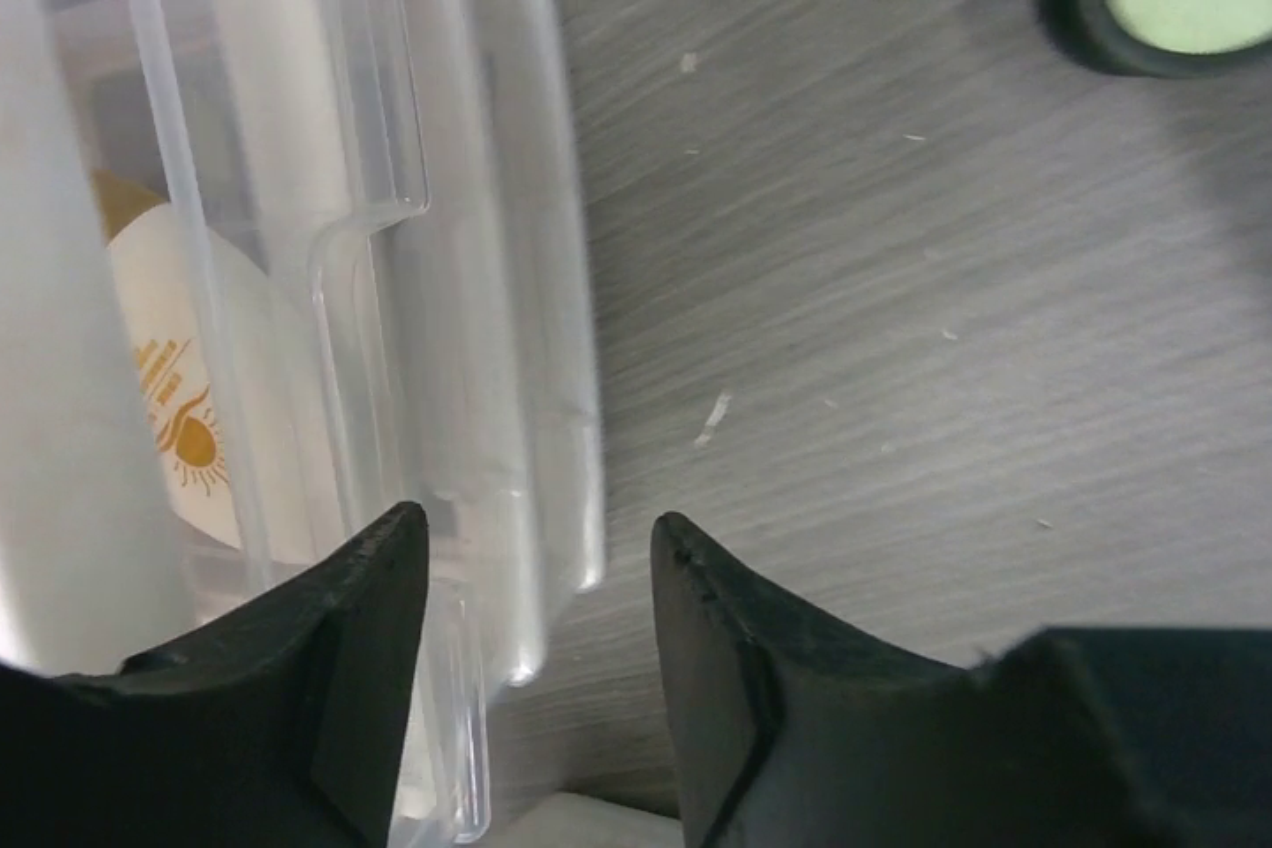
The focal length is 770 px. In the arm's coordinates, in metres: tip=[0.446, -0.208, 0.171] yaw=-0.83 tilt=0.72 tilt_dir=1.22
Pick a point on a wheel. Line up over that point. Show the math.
Wheel: pixel (1129, 36)
Spot straight below the gripper: (693, 385)
Error right in the image: about 0.107 m
Error up in the image: about 0.099 m
Image right, in the arm's axes = (cos(yaw), sin(yaw)) = (cos(-0.83), sin(-0.83)) = (0.675, -0.738)
Image up, in the arm's axes = (-sin(yaw), cos(yaw)) = (0.738, 0.675)
Move = error right * image right + error up * image up = 0.107 * (0.675, -0.738) + 0.099 * (0.738, 0.675) = (0.145, -0.012) m
New position = tip + move = (0.446, -0.208) + (0.145, -0.012) = (0.591, -0.220) m
Length of the move = sqrt(0.145^2 + (-0.012)^2) = 0.145 m
Lined up before the move (within 0.02 m)? 0.145 >= 0.02, so no
